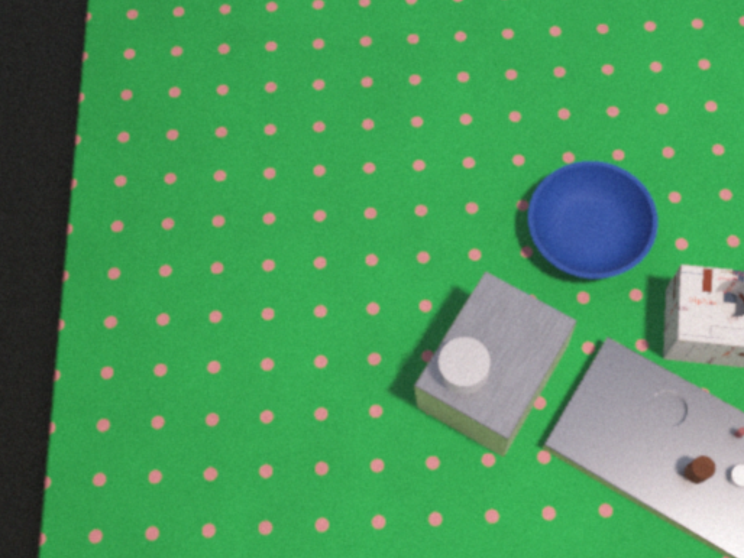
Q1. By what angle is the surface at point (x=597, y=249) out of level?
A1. 0 deg

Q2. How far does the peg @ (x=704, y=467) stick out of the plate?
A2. 1.8 cm

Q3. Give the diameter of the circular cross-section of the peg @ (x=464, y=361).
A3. 2.7 cm

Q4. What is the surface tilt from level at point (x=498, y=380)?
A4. 0 deg

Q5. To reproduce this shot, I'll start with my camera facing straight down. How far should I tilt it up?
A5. 22 deg

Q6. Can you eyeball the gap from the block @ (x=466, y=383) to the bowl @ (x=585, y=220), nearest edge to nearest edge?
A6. 3.4 cm

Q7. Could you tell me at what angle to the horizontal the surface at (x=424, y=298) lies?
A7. 0 deg

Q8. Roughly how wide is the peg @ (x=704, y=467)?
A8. 1.3 cm

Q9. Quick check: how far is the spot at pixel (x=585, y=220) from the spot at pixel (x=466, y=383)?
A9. 15.6 cm

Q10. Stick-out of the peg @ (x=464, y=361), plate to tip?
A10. 1.7 cm

